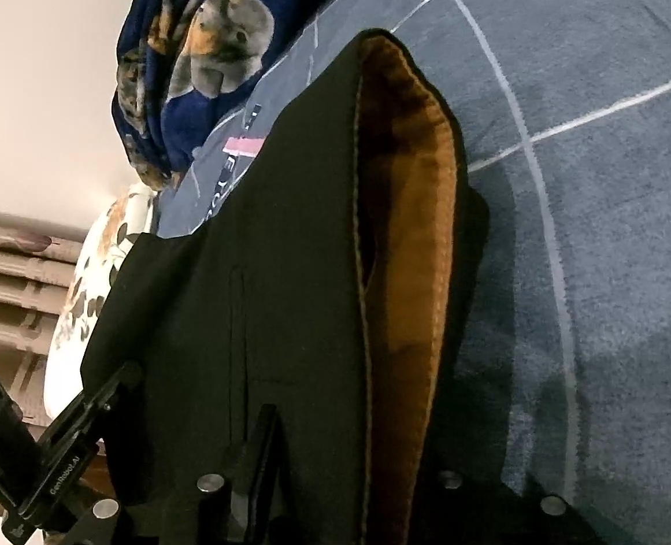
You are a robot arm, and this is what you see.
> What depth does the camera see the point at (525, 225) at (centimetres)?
Roughly 9.4 centimetres.
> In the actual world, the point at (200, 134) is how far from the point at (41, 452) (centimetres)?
About 39.0 centimetres, straight-line.
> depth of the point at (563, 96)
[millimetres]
Around 89 millimetres.
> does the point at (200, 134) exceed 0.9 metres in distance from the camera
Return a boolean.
false
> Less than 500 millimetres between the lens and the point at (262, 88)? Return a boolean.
true
